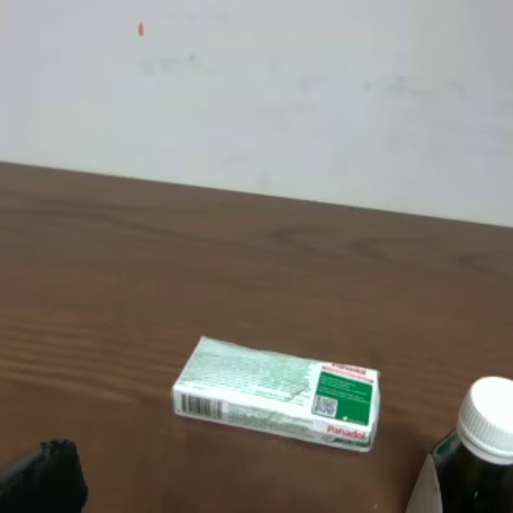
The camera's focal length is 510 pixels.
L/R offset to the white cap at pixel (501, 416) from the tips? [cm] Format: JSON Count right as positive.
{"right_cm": 7.3}

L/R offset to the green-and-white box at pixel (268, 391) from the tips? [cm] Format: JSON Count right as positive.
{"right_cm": -2.6}

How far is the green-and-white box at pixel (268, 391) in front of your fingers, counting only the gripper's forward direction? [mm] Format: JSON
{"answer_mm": 174}

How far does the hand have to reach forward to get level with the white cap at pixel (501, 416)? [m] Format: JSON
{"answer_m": 0.082}

